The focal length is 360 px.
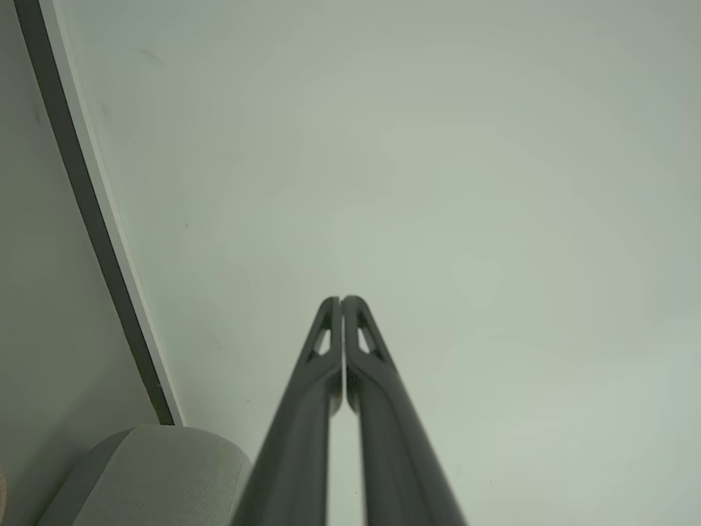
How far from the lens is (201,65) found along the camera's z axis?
0.54 meters

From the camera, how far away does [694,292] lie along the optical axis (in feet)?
2.33

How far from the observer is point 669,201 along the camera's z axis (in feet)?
2.07

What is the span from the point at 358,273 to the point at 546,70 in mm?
445

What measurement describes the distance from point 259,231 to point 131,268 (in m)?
0.28

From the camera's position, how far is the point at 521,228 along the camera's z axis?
0.66 meters

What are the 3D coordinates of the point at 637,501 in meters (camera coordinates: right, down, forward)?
(0.908, 0.751, 1.073)

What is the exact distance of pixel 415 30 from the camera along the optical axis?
0.52m

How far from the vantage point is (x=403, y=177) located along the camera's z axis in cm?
61.9

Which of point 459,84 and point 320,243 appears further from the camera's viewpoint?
point 320,243

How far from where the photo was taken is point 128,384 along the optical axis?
782mm

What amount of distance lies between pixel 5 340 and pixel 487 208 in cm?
80.0

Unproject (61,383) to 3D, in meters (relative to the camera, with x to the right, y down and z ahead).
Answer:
(-0.514, 0.215, 0.588)

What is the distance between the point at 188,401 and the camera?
2.863ft

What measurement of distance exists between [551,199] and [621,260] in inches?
7.87

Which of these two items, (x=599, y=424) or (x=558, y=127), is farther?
(x=599, y=424)

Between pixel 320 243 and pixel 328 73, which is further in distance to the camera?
pixel 320 243

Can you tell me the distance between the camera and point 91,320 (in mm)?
670

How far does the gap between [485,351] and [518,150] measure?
428mm

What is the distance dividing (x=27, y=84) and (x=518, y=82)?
29.96 inches

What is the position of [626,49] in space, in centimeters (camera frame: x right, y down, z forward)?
(40.4, -31.4, 52.9)
